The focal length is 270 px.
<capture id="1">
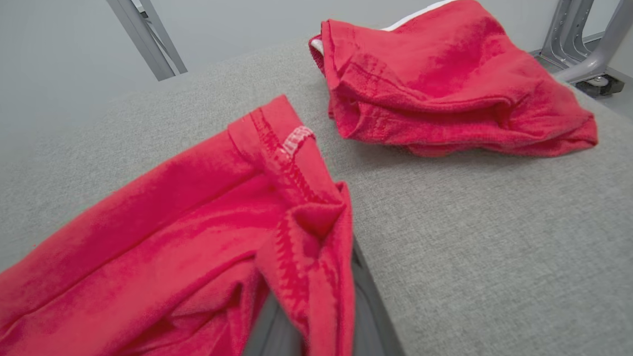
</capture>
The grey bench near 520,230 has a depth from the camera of 12.6 centimeters.
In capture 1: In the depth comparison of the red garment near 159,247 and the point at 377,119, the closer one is the red garment near 159,247.
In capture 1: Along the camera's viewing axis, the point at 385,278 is 12.2 centimeters out.
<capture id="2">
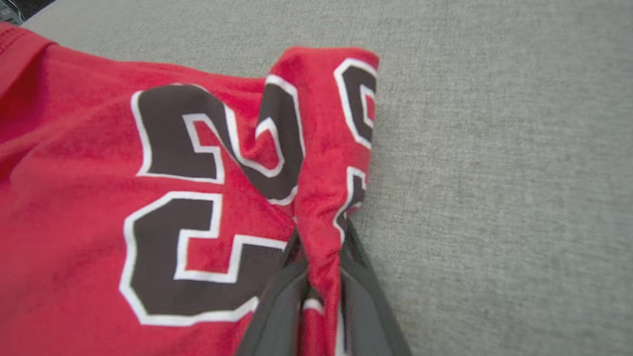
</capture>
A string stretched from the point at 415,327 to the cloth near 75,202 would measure 12.9 centimeters.
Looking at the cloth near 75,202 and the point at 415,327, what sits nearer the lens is the point at 415,327.
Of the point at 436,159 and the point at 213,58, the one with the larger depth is the point at 213,58.
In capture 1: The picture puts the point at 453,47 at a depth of 18.7 centimeters.
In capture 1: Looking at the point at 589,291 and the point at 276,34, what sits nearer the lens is the point at 589,291.
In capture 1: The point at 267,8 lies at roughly 59.2 centimeters from the camera.
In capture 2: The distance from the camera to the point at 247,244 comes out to 9.0 centimeters.
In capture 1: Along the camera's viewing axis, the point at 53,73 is 55.8 centimeters out.
